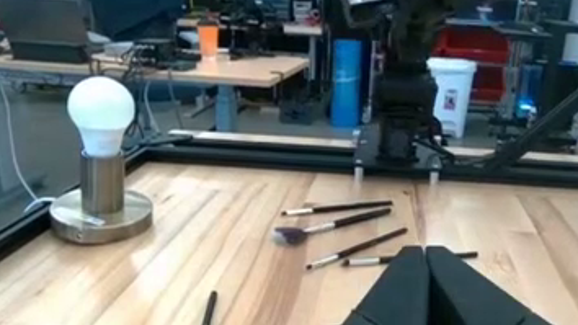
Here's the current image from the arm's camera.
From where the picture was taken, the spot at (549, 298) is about 43 cm away.
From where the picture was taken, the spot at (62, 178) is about 297 cm away.
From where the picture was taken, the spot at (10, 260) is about 53 cm away.
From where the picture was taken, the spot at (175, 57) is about 220 cm away.
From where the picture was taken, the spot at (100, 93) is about 54 cm away.
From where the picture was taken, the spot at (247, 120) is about 259 cm away.
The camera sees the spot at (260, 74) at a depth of 207 cm.
